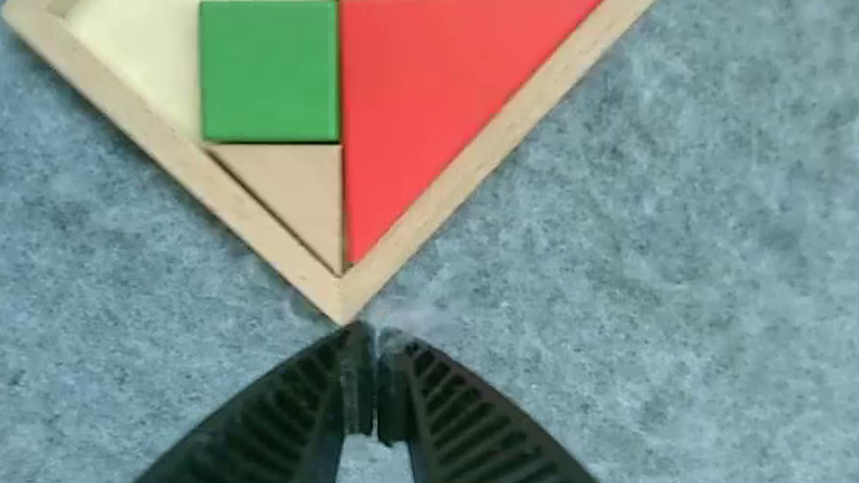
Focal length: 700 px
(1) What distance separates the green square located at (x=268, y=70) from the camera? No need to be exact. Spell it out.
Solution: one hundred seventy-seven millimetres
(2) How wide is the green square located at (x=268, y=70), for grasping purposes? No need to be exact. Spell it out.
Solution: thirty-five millimetres
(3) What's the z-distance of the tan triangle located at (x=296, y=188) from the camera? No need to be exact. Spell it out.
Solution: one hundred eighty-three millimetres
